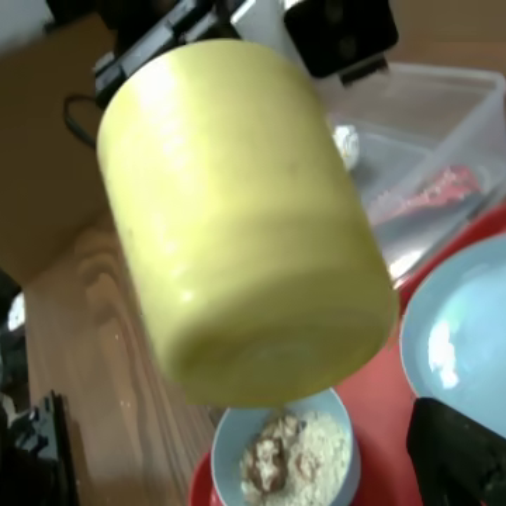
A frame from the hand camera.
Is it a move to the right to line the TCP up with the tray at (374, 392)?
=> yes
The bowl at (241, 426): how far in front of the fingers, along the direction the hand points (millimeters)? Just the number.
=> 224
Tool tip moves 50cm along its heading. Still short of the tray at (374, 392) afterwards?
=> no
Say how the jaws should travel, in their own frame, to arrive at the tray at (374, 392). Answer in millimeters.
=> 139 right, 189 down, 221 forward
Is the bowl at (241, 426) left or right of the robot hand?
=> right
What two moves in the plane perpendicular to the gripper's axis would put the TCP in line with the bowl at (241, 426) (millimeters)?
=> 31 right, 229 down
